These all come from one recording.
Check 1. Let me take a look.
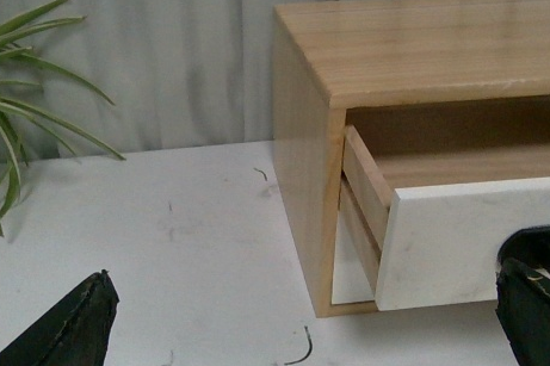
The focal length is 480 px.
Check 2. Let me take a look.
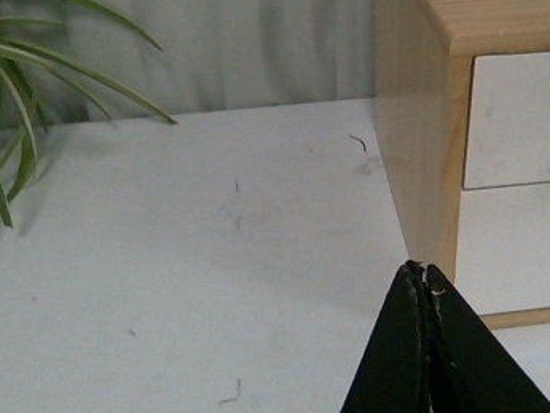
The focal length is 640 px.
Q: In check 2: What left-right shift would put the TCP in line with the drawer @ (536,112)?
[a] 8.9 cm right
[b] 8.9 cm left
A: [a] 8.9 cm right
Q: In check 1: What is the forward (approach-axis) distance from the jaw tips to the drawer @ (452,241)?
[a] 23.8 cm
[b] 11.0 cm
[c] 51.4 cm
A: [b] 11.0 cm
